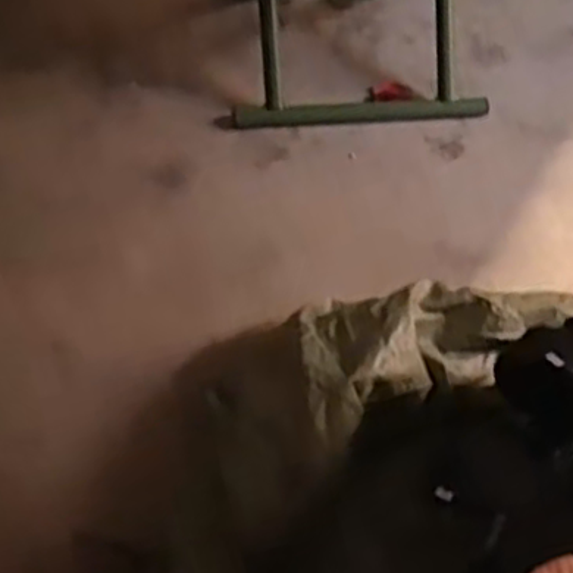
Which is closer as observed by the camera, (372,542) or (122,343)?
(372,542)

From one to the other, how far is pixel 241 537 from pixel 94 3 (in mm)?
754

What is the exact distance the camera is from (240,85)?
45.10 inches

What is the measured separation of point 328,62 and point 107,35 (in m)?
0.272

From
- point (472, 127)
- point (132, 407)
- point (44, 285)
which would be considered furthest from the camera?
point (472, 127)

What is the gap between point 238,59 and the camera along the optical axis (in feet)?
3.844

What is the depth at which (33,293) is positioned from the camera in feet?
3.227

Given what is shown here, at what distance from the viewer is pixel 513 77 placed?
114.0cm

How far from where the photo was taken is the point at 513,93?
1127 millimetres

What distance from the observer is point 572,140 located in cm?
109.2

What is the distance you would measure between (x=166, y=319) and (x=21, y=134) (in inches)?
12.20

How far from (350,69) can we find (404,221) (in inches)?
9.44

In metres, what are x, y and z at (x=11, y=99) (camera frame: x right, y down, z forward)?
(-0.314, -0.217, 1.116)

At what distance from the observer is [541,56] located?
116.2 cm

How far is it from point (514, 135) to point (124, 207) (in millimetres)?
463

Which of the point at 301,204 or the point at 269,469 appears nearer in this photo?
the point at 269,469

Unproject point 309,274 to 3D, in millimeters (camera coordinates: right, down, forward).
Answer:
(25, -13, 976)

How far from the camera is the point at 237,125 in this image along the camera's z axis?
1.098 m

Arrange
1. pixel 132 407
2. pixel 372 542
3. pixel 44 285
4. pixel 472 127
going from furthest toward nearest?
pixel 472 127
pixel 44 285
pixel 132 407
pixel 372 542

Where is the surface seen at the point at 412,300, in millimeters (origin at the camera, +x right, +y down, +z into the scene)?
(108, 12, 785)

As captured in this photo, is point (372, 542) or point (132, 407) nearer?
point (372, 542)

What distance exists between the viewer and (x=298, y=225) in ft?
3.342

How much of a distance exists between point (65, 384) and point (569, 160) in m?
0.614
